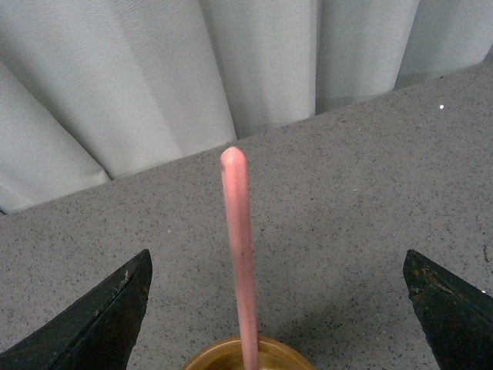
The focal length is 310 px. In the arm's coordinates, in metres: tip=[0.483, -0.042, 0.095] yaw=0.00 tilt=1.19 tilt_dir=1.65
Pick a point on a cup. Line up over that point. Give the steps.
Cup: at (223, 354)
Spot straight below the gripper: (301, 355)
Error right in the image ≈ -0.032 m
Error up in the image ≈ -0.017 m
Image right, in the arm's axes = (cos(yaw), sin(yaw)) = (cos(0.00), sin(0.00)) = (1.000, 0.000)
Image up, in the arm's axes = (-sin(yaw), cos(yaw)) = (0.000, 1.000)
Move = error right × image right + error up × image up = -0.032 × (1.000, 0.000) + (-0.017) × (0.000, 1.000) = (-0.032, -0.017) m
Target = tip + move = (0.483, -0.042) + (-0.032, -0.017) = (0.451, -0.059) m
Distance to move = √((-0.032)² + (-0.017)²) = 0.036 m
Lined up before moving (within 0.02 m)? 0.036 ≥ 0.02, so no
